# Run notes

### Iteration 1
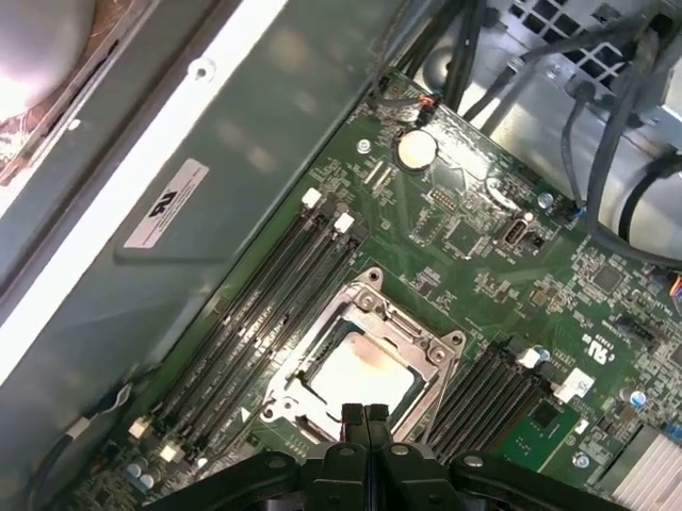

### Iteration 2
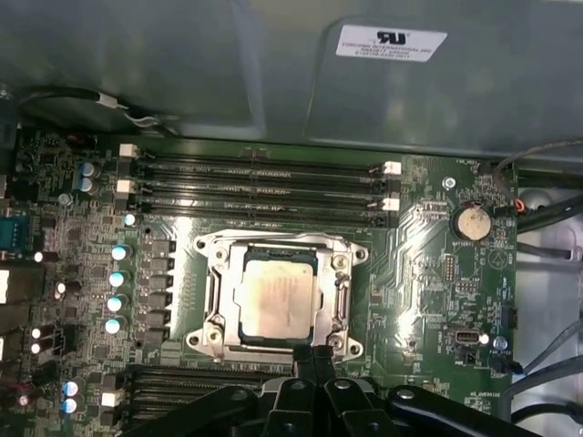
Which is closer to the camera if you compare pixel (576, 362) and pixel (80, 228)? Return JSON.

{"value": "pixel (576, 362)"}

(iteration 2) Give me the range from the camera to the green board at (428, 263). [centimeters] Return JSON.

{"value_cm": 21.6}

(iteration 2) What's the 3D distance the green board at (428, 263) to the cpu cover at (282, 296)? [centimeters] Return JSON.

{"value_cm": 9.0}

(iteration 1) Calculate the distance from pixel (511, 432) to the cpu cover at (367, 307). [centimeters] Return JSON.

{"value_cm": 9.8}

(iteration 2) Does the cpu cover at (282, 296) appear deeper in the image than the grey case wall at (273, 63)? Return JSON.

{"value": true}

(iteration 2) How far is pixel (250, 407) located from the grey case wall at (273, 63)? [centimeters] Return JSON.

{"value_cm": 11.1}

